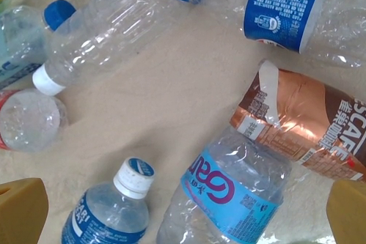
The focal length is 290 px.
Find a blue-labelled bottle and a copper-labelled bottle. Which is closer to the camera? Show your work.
Blue-labelled bottle: pixel (224, 196), depth ~ 20.0 cm
Copper-labelled bottle: pixel (318, 127), depth ~ 17.2 cm
Comparison: 17.2 < 20.0
Closer to the camera: copper-labelled bottle
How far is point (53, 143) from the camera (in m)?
0.28
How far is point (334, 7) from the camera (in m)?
0.17
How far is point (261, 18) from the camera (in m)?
0.19
